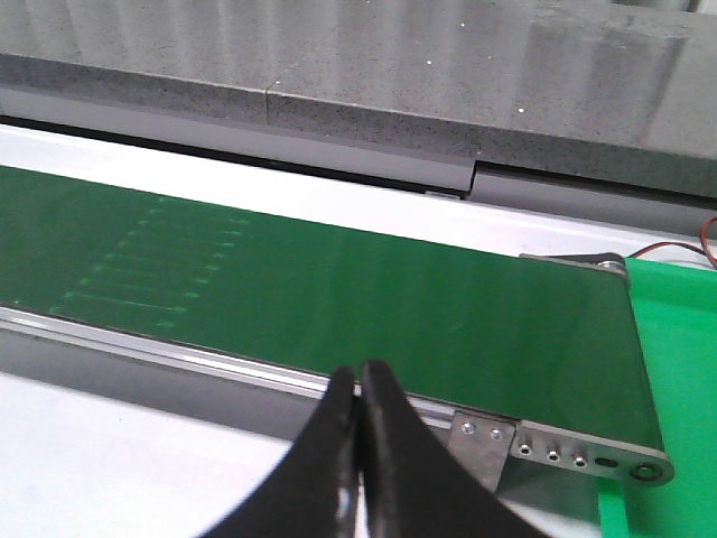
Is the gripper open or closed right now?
The gripper looks closed, with its dark tips together.
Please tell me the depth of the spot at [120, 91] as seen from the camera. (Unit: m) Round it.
Estimated at 0.62 m.
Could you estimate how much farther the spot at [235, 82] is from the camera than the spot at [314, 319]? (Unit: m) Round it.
About 0.25 m.
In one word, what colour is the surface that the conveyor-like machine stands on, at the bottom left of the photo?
White
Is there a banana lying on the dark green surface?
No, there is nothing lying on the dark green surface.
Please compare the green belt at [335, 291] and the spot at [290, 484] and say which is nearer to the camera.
The spot at [290, 484] is closer to the camera.
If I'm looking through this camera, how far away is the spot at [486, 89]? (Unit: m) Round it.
Looks like 0.63 m.
